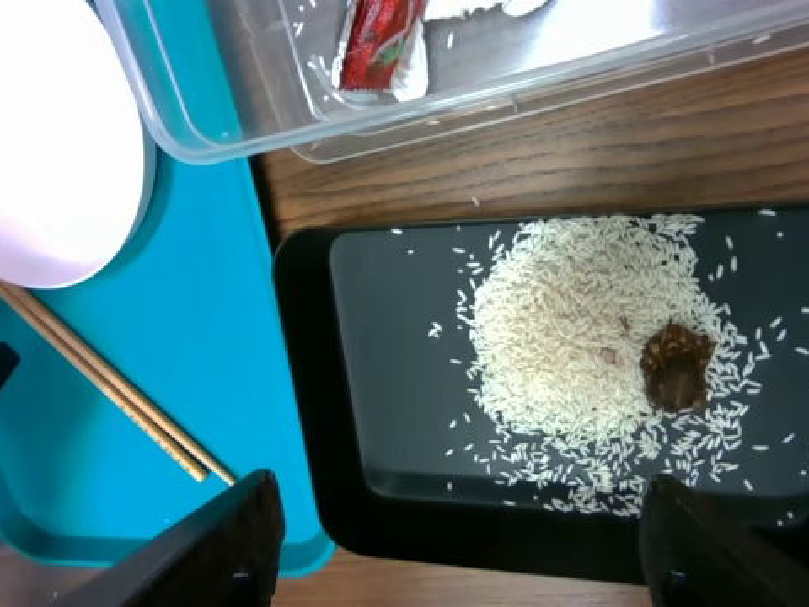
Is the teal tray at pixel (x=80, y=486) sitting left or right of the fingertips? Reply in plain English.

The teal tray at pixel (x=80, y=486)? left.

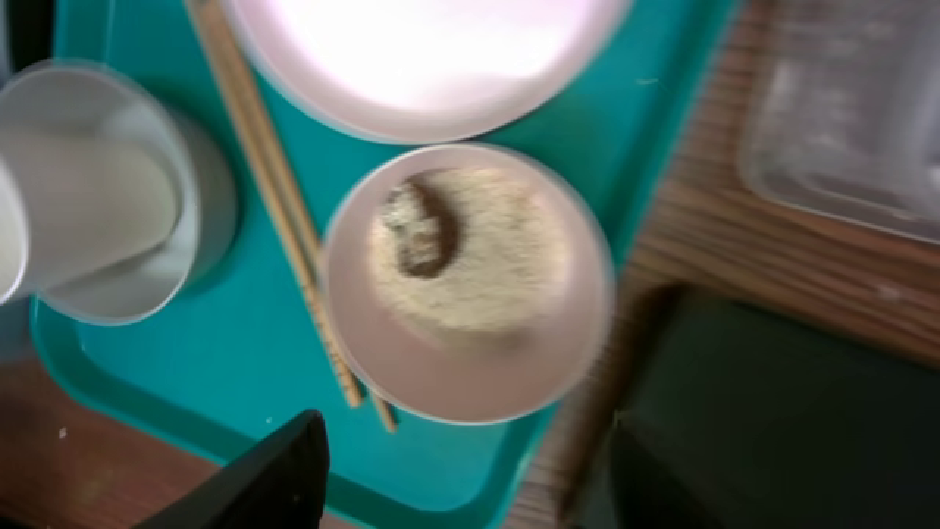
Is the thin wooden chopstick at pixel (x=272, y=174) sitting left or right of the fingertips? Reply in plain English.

The thin wooden chopstick at pixel (x=272, y=174)? left.

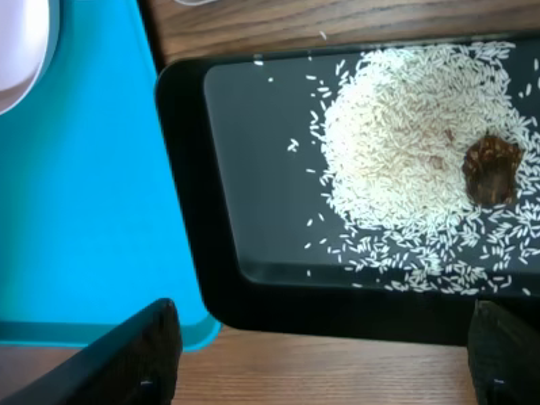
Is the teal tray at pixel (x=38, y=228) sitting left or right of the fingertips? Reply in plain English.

The teal tray at pixel (x=38, y=228)? left.

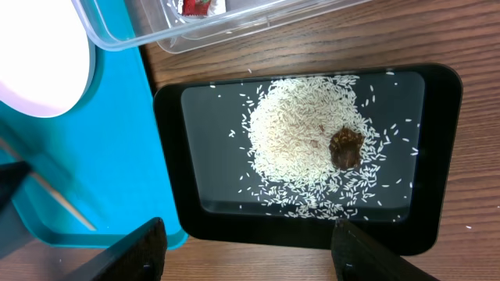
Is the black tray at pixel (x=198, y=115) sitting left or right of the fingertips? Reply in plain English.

The black tray? left.

